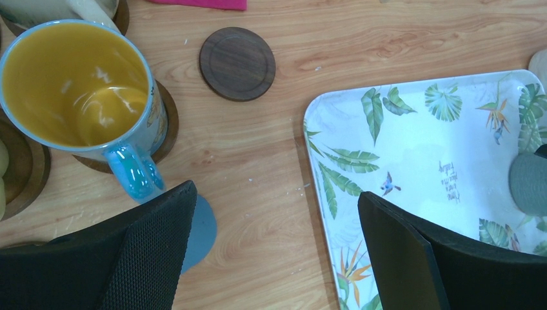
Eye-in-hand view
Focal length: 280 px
(1) To push the cream mug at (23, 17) off the farther of the photo's left and right edges, which side of it do I poke, right or left?
Options: right | left
Solution: left
(2) If the cream mug were knocked straight sideways toward the farther of the photo's left and right edges, which edge would it head for, left or right?
Options: left | right
Solution: right
